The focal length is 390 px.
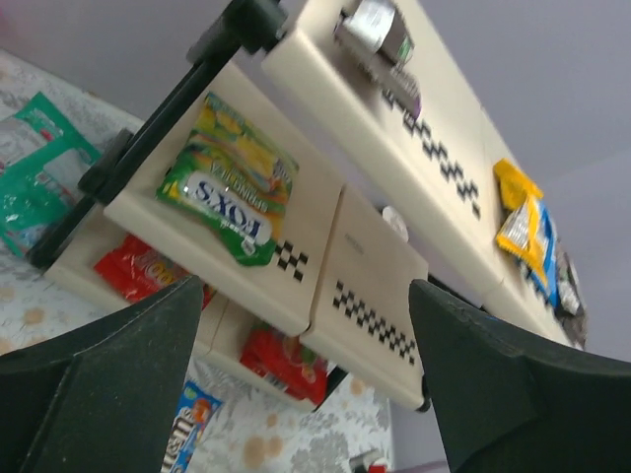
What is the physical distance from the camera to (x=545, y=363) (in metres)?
0.069

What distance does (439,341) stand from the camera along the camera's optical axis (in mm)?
116

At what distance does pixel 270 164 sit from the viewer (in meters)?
0.420

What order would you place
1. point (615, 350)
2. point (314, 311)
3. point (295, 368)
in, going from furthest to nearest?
point (615, 350), point (295, 368), point (314, 311)

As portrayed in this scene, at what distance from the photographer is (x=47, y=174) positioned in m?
0.465

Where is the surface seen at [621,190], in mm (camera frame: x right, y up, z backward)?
(584, 92, -710)

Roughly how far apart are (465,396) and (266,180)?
337mm

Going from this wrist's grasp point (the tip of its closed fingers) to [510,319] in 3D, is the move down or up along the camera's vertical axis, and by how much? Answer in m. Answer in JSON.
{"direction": "down", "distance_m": 0.047}

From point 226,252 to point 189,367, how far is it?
26.1 cm

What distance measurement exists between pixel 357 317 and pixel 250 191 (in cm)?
21.5

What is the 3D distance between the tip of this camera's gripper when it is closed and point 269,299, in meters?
0.247

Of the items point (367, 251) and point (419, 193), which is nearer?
point (419, 193)

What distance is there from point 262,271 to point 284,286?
3.2cm

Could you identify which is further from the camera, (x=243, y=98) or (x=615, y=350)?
(x=615, y=350)

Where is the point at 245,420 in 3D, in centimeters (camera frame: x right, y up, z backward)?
(-9.4, -27.5, -58.8)

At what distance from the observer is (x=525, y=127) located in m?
0.687

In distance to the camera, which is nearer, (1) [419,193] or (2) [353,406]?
(1) [419,193]

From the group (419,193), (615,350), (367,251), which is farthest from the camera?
(615,350)

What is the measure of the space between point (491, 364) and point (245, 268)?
31.6cm

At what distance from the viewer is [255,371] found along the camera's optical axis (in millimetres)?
588

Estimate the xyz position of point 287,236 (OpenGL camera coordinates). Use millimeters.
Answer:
(-23, 4, -441)

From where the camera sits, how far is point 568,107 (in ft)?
2.123

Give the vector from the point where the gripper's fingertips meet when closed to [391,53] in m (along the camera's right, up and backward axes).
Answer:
(0.045, 0.116, -0.052)

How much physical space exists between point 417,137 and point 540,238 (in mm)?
210

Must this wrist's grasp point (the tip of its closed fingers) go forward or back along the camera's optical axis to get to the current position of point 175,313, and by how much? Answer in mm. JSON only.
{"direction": "back", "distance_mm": 28}

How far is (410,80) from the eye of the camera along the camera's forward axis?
0.213 m

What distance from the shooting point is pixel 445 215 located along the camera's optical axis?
249mm
